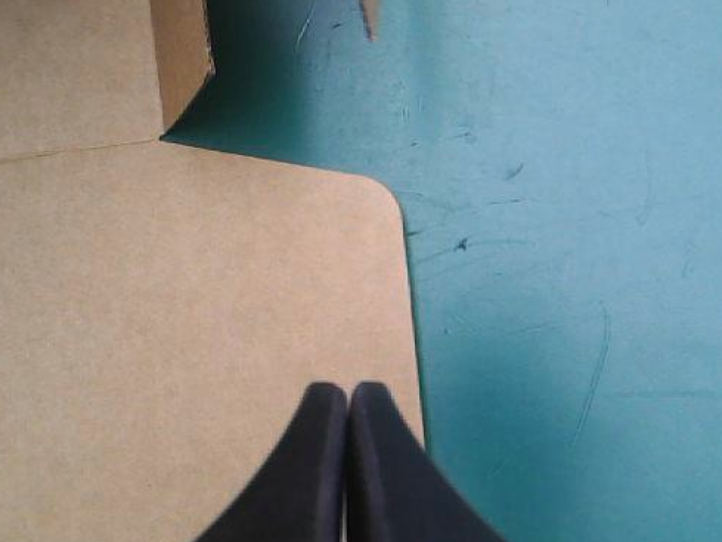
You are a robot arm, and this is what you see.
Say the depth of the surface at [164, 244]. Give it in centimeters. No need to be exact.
29 cm
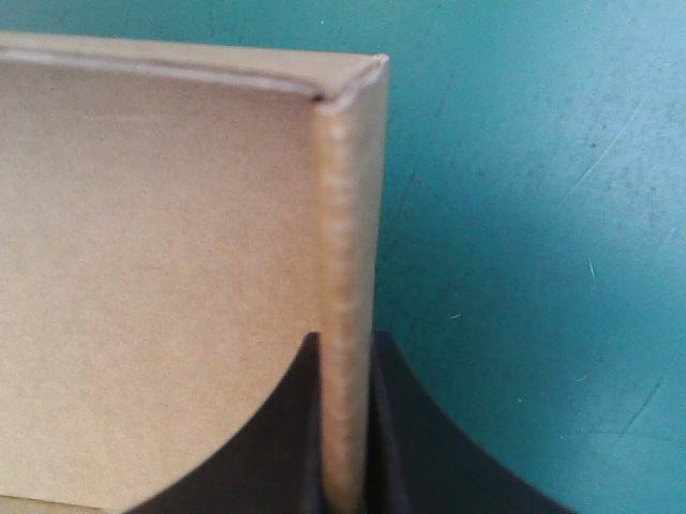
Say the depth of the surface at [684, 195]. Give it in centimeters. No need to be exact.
22 cm
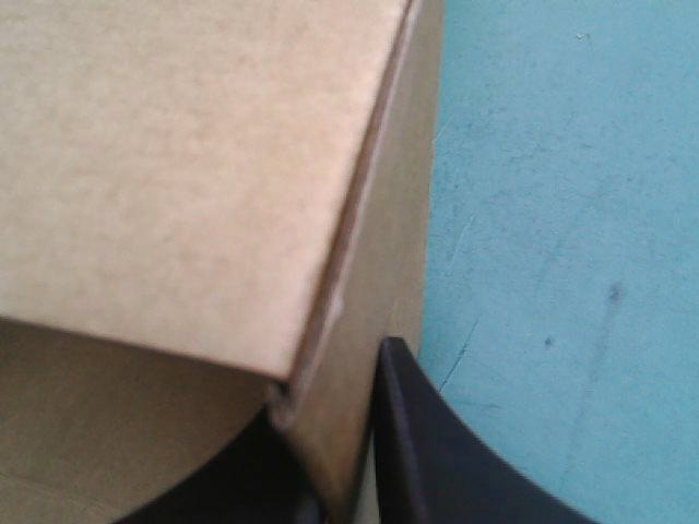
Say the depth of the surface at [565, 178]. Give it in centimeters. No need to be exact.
25 cm
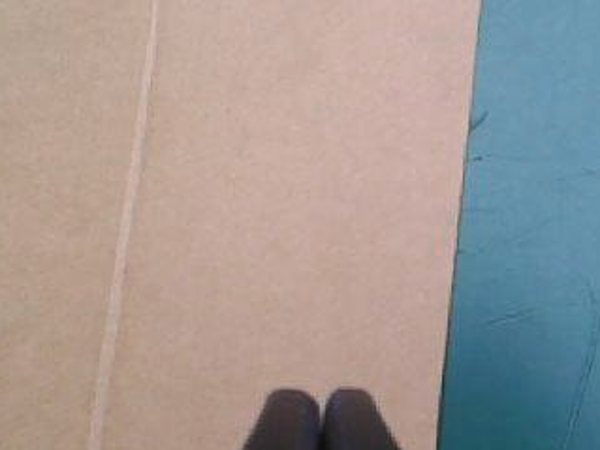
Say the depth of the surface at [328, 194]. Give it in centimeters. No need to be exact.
27 cm
